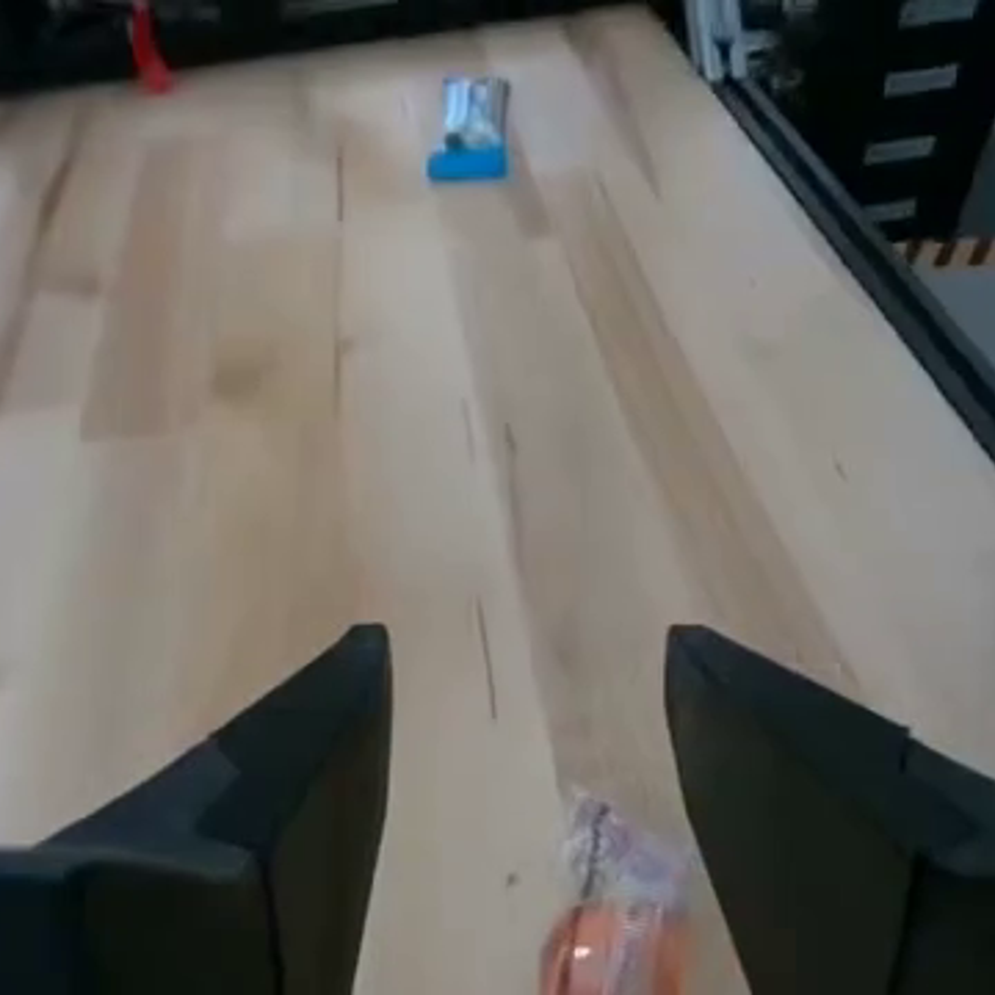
[INFO] the orange crinkled sweet at (x=603, y=935) distance from lens (millimetres): 180
[INFO] Wrist image vertical direction from the gripper's centerline for the orange crinkled sweet at (x=603, y=935): down
[INFO] L/R of the orange crinkled sweet at (x=603, y=935) w.r.t. gripper: right
